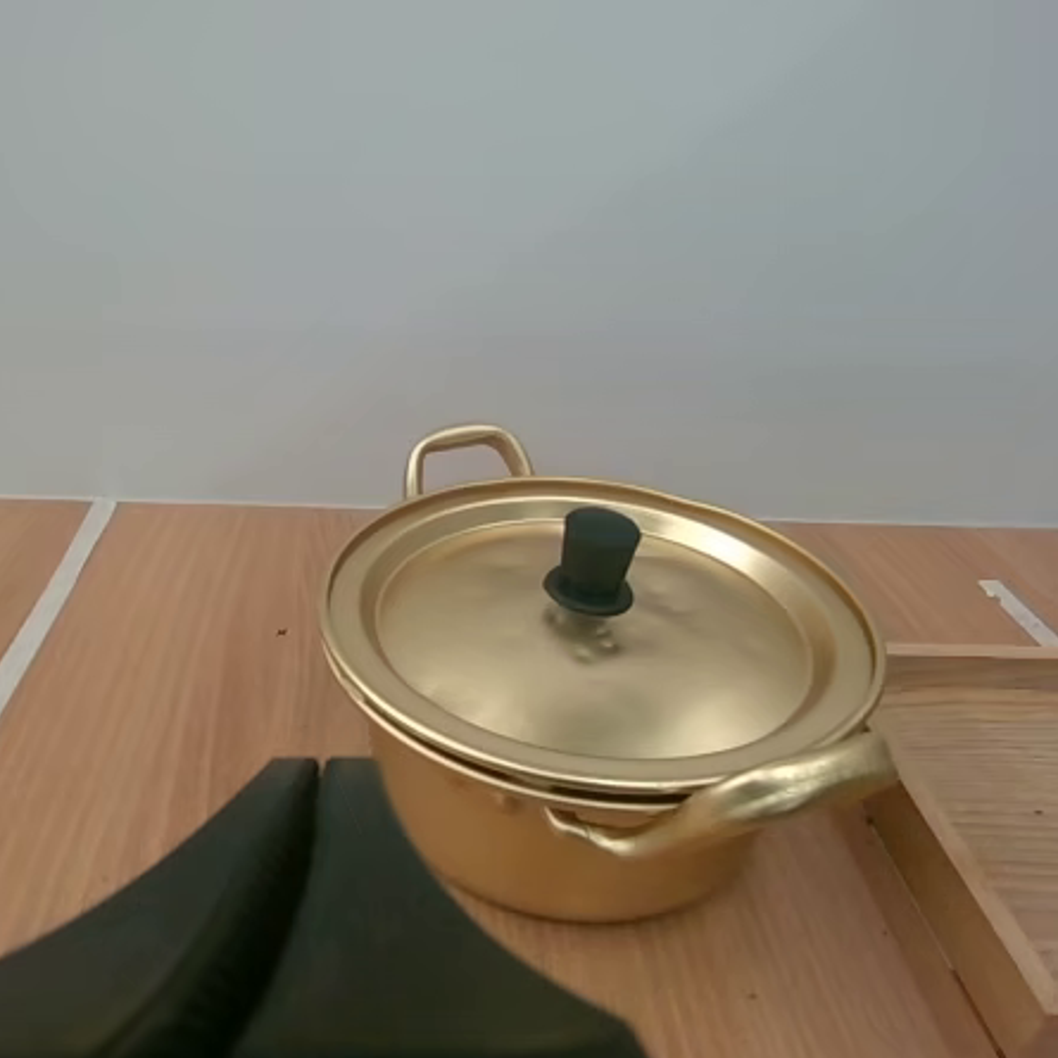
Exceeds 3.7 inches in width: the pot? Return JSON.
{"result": true}
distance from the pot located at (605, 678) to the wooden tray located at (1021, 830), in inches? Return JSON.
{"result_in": 6.4}
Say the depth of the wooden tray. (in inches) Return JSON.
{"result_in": 11.9}
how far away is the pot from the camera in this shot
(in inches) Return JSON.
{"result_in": 10.2}
